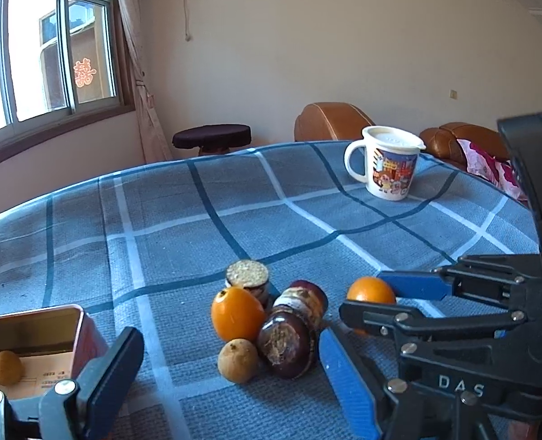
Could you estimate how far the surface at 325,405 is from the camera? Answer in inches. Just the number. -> 5.2
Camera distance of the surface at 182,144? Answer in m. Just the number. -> 1.897
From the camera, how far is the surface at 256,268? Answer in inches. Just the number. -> 8.2
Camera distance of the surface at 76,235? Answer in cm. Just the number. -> 26.3
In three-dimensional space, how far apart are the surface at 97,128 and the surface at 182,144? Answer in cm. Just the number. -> 62.8
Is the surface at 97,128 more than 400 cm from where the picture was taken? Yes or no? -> No
